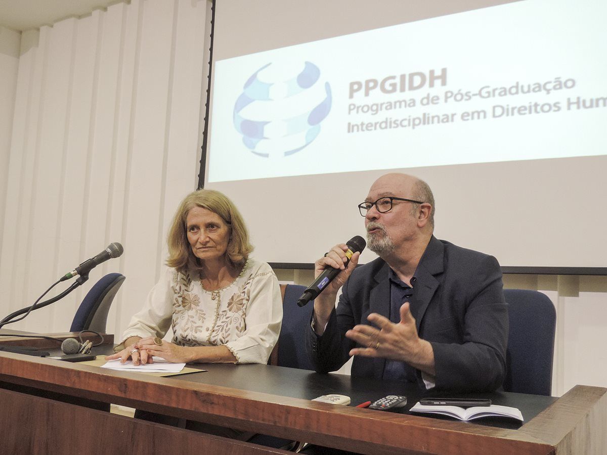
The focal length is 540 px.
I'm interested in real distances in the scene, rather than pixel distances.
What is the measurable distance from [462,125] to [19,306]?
416 cm

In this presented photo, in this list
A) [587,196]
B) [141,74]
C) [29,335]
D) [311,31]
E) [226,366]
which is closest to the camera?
[226,366]

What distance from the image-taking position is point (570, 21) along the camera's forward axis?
2609 mm

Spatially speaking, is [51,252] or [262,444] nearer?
[262,444]

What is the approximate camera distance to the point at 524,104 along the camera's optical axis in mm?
2672

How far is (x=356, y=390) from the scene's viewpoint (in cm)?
129

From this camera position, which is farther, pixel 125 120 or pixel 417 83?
pixel 125 120

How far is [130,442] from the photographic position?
1210 mm

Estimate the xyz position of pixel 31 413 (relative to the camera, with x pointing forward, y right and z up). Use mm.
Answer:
(1412, -712, -486)

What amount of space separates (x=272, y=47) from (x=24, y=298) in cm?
319

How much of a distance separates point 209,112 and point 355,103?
3.97 feet

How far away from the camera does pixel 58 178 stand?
15.6 ft

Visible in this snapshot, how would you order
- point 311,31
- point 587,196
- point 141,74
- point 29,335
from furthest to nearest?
point 141,74 → point 311,31 → point 587,196 → point 29,335

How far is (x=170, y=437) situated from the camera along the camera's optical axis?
45.2 inches

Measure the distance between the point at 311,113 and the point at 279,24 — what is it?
2.39ft

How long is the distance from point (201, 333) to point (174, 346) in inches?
14.1

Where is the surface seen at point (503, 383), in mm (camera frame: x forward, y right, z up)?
(1622, 599, -468)

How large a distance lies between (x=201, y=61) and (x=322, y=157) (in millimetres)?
1415

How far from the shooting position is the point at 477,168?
2818mm

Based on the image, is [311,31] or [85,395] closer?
[85,395]

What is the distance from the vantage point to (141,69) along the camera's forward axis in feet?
14.3

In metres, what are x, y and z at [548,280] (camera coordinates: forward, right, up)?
(2.71, 1.23, -0.27)

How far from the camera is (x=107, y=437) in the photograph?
1255mm
